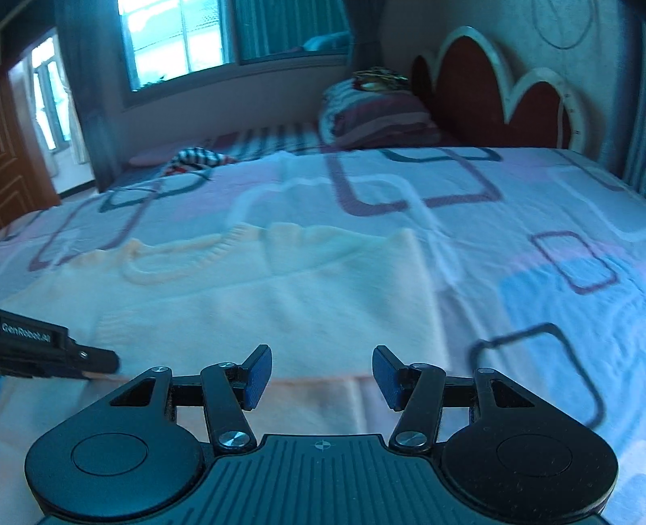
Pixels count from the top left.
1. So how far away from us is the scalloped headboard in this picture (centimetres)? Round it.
81
